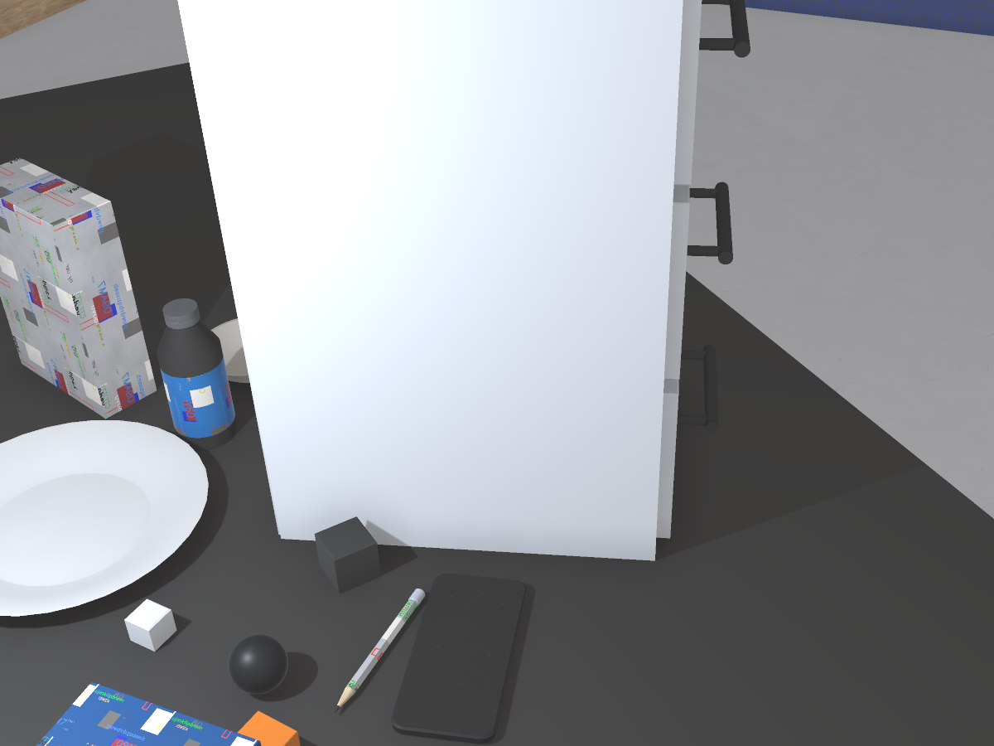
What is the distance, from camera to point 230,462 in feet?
3.65

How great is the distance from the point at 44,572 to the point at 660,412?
51.8 centimetres

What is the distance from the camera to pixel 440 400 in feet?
3.02

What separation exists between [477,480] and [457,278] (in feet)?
0.60

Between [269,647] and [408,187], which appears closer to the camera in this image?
[408,187]

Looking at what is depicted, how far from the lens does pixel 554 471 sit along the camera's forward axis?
0.95m

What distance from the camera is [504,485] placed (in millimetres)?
961

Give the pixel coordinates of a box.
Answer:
(69, 290)

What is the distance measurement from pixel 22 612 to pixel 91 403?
29.0 cm

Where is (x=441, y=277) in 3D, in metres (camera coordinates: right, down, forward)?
(-0.039, -0.067, 0.858)

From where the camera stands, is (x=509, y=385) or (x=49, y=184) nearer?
(x=509, y=385)

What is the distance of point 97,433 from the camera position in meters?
1.12

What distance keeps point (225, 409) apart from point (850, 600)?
0.57 m

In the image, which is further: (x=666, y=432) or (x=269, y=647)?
(x=666, y=432)

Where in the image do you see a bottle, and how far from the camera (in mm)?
[195, 378], 1083 mm

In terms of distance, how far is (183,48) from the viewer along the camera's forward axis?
374.5 centimetres

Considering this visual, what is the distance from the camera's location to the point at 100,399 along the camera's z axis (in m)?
1.16

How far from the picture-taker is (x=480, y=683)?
880mm

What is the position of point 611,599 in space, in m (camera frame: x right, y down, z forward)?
(0.090, 0.177, 0.954)
